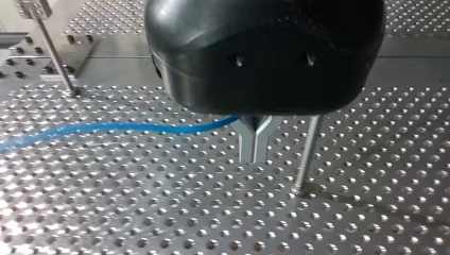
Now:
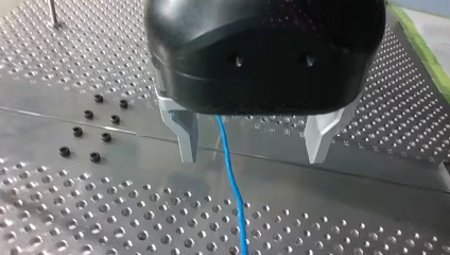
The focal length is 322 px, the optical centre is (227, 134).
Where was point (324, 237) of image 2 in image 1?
[378, 99]
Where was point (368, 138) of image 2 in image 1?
[408, 29]
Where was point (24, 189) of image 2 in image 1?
[151, 100]
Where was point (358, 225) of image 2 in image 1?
[406, 88]
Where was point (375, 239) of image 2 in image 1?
[422, 95]
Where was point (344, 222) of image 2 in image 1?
[394, 88]
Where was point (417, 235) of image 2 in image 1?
out of view
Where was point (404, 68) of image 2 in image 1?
out of view
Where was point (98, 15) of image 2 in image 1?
out of view
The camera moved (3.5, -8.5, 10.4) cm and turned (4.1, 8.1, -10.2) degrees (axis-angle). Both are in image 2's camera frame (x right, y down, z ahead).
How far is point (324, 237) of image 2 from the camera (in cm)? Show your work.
In image 1: (378, 99)
Lens distortion: small
Without the rotation = (378, 99) rotated by (-4.1, -8.1, 10.2) degrees = (327, 145)
Parallax in y = 145 - 237 = -92 px
Pixels from centre = 145 - 134 = 11 px
Depth = (focal length * move down - pixels from centre * move ahead) / parallax = (322 * (-8.5) - 11 * 10.4) / (-92) = (-2737 - 114.4) / (-92) = -2851.4 / (-92) = 31.0 cm
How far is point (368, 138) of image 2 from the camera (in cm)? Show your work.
In image 1: (408, 29)
Lens distortion: small
Without the rotation = (408, 29) rotated by (-4.1, -8.1, 10.2) degrees = (362, 87)
Parallax in y = 87 - 138 = -51 px
Pixels from centre = 87 - 134 = -47 px
Depth = (focal length * move down - pixels from centre * move ahead) / parallax = (322 * (-8.5) - (-47) * 10.4) / (-51) = (-2737 - (-488.8)) / (-51) = -2248.2 / (-51) = 44.1 cm
